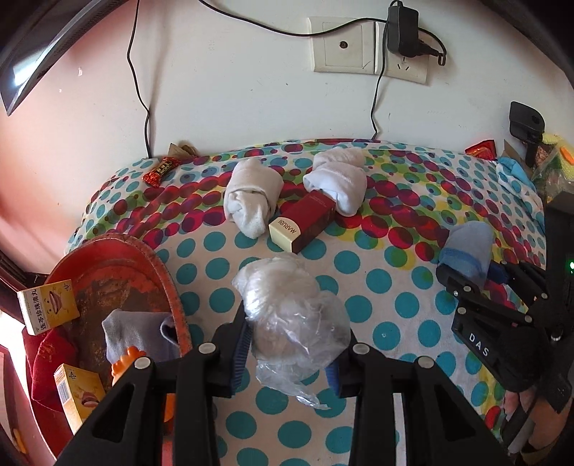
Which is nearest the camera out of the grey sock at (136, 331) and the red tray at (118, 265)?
That's the grey sock.

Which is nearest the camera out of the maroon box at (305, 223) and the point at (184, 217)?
That's the maroon box at (305, 223).

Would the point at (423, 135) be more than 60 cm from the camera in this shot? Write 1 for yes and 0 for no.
0

